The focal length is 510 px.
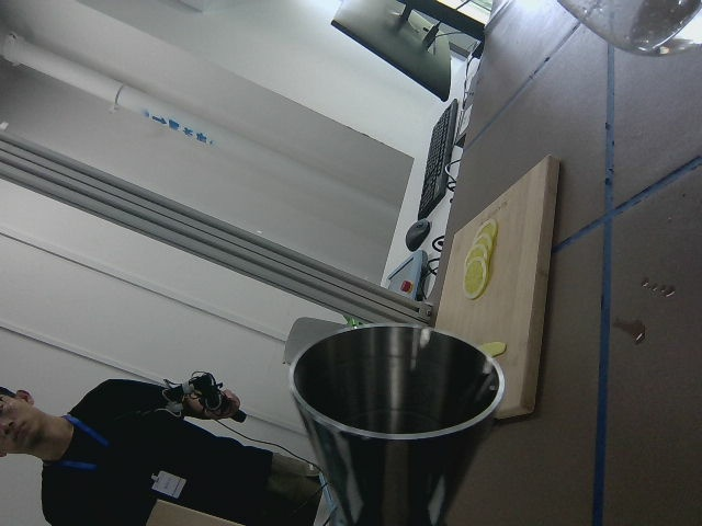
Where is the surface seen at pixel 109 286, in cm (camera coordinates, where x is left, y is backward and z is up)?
(121.5, -255.9, -10.4)

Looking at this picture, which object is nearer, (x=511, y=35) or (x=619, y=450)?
(x=619, y=450)

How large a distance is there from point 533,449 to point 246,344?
2319 mm

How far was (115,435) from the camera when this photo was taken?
1.598 metres

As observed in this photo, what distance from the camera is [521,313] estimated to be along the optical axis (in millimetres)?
554

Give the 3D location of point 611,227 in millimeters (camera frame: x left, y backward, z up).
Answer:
(-254, -498, 38)

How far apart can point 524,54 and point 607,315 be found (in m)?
0.642

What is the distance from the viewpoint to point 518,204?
2.185ft

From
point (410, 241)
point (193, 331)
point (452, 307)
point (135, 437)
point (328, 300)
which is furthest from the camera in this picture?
point (193, 331)

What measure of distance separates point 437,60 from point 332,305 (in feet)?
2.657

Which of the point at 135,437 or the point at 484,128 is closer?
the point at 484,128

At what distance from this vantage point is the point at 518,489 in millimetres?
475

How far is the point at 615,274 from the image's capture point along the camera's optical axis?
1.525 feet

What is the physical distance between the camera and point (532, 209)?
62.6cm

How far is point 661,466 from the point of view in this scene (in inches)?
13.58

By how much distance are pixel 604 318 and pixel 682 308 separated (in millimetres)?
80

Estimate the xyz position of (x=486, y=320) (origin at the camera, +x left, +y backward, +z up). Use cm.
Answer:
(-16.5, -62.2, -6.7)

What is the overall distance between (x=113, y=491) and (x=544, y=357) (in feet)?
4.835

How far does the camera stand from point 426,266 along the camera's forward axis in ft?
4.104

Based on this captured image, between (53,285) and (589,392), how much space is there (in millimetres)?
2631

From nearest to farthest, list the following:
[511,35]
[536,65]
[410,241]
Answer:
[536,65] < [511,35] < [410,241]

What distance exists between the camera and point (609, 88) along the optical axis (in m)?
0.601

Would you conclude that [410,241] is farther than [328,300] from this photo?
Yes
